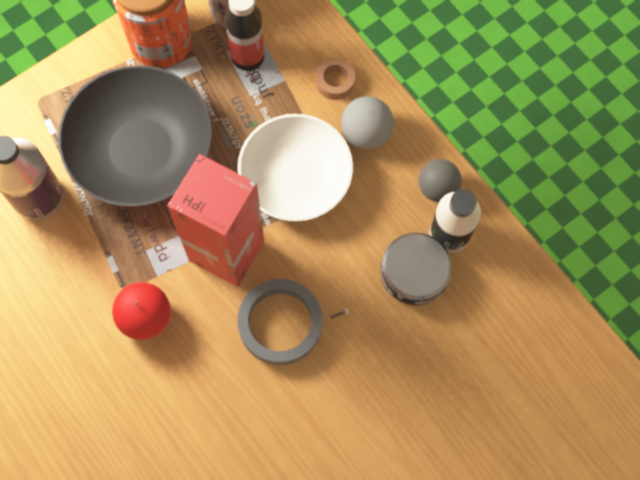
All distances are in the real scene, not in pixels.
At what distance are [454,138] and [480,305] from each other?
1.035 meters

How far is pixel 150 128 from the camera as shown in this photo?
4.255 feet

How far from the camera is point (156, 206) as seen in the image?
4.162ft

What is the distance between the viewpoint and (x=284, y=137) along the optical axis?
1.286m

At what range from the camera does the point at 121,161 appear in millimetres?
1282

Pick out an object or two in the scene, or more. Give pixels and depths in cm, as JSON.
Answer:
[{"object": "bottle", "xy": [28, 180], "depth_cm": 115.5}]

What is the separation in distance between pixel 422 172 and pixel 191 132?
0.976 ft

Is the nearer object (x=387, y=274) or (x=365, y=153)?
(x=387, y=274)

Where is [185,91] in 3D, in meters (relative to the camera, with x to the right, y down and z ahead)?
(-0.170, -0.188, 1.277)

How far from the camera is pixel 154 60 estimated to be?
4.273 ft

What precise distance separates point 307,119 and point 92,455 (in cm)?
48.3

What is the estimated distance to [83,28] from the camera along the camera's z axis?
229.1cm

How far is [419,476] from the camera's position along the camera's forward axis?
1.171m

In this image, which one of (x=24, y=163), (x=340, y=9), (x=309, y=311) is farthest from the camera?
(x=340, y=9)

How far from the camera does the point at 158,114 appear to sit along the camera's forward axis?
1302mm

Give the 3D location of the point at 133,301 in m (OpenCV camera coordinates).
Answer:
(-0.216, 0.071, 1.166)

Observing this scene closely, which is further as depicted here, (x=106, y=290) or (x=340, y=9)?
(x=340, y=9)

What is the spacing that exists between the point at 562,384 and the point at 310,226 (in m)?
0.361
